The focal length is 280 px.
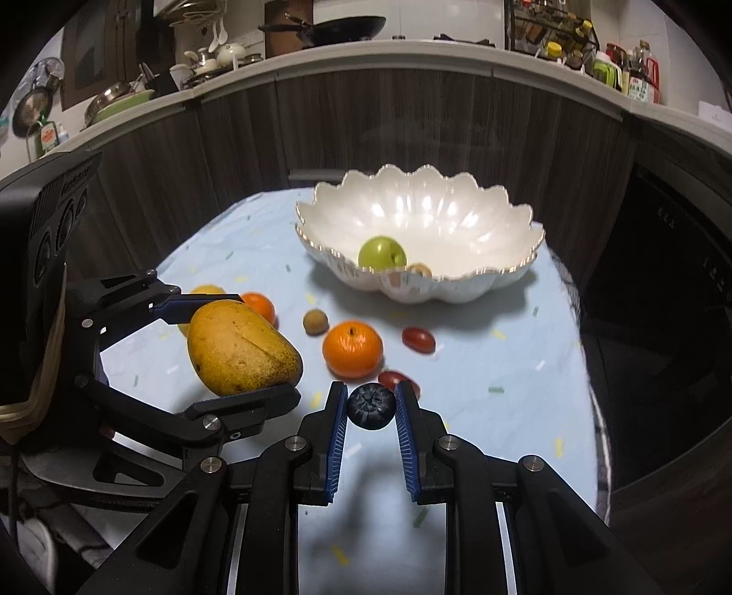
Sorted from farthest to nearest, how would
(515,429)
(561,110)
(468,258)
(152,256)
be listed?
(152,256), (561,110), (468,258), (515,429)

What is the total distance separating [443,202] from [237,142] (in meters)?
0.783

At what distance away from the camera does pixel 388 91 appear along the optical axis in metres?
0.538

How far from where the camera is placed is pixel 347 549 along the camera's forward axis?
129 millimetres

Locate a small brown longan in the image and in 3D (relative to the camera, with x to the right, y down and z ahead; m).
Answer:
(315,321), at (-0.049, 0.005, 0.249)

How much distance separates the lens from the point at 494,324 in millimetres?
254

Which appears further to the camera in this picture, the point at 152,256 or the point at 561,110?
the point at 152,256

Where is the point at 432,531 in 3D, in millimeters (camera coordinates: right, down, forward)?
(38, 134, 136)

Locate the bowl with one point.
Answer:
(480, 229)

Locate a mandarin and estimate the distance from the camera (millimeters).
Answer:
(352,350), 206 millimeters

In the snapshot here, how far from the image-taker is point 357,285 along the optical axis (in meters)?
0.255

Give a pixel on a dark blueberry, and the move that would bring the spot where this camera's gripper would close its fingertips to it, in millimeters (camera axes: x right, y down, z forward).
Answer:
[370,406], offset (-1, 1, -17)

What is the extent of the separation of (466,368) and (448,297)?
0.062 meters

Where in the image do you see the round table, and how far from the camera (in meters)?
[526, 412], 0.187 meters

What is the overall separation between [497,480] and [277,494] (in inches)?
2.26

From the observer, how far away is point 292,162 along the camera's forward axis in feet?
2.494

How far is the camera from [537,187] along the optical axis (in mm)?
584

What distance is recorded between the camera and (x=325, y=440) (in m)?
0.080

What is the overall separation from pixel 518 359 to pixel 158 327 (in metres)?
0.380

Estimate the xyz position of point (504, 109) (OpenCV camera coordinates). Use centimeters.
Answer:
(31.7, -48.9, 47.7)

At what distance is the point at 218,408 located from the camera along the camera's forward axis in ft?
0.315

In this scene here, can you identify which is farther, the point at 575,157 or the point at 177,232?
the point at 177,232
